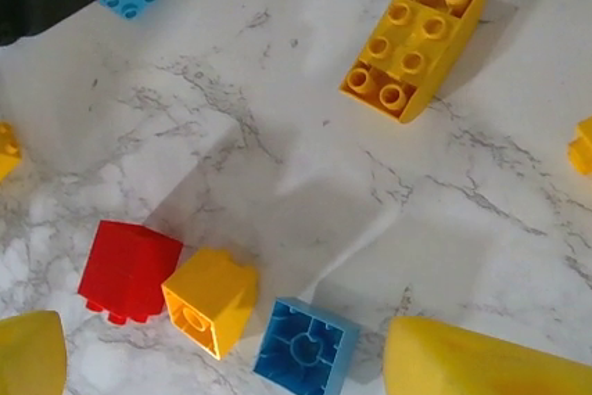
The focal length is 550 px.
Input: how much sideways and how much vertical for the gripper to target the blue single
Output: Right by 3.3 cm, then down by 10.4 cm.
Input: Is the red brick seen at [128, 270] less than 10 cm from the gripper's fingertips?
Output: No.
Input: How far is the orange brick seen at [211, 301] laterally from where the fingertips are?
Output: Left by 0.6 cm.
Input: How far is the blue single from where the picture was taken?
Output: 22.4 cm.
Input: How far must you still advance to be level with the orange brick seen at [211, 301]?
Output: 11.3 cm.
